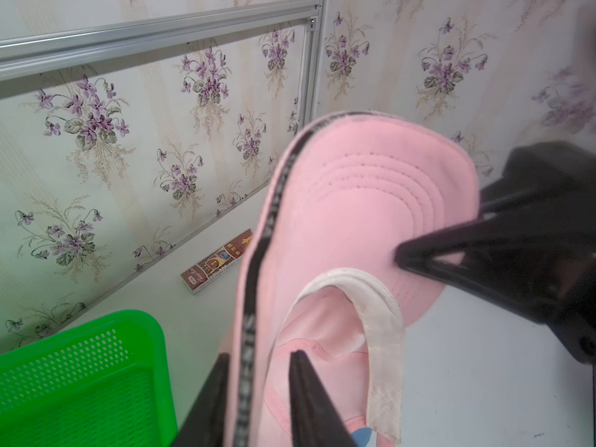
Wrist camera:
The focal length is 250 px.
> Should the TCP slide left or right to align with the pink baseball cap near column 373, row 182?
For the pink baseball cap near column 373, row 182, it's right.
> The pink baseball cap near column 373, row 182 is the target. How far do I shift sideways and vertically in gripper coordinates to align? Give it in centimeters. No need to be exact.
Go 5 centimetres to the right and 5 centimetres up.
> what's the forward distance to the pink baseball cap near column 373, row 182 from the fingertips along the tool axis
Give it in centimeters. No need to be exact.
5 centimetres in the pointing direction.
